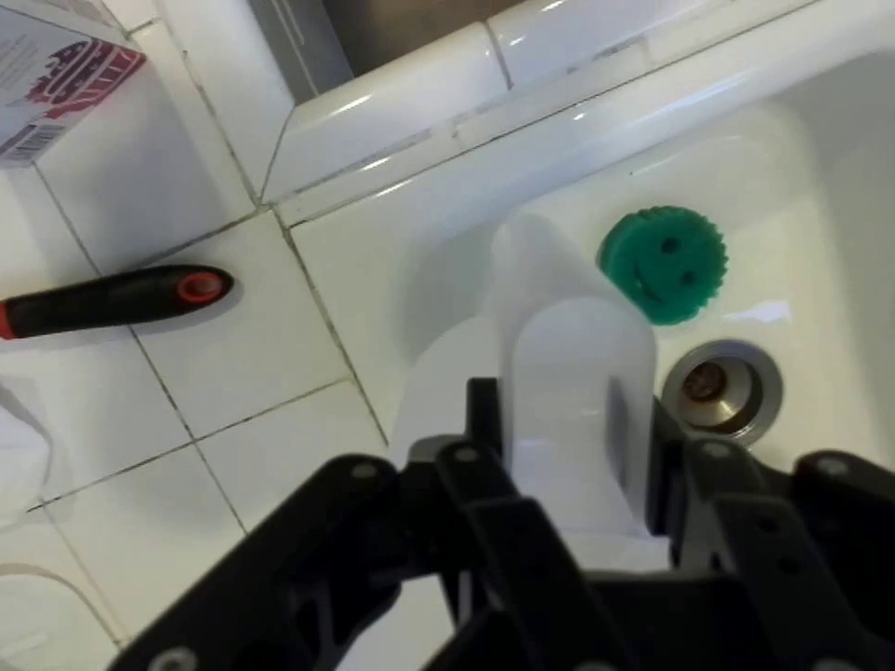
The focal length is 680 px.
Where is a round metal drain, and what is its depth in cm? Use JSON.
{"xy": [722, 390], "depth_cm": 66.7}
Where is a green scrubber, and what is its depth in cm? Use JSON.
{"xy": [660, 257], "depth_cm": 56.6}
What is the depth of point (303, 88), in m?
0.417
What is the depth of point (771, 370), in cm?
63.9
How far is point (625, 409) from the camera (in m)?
0.144
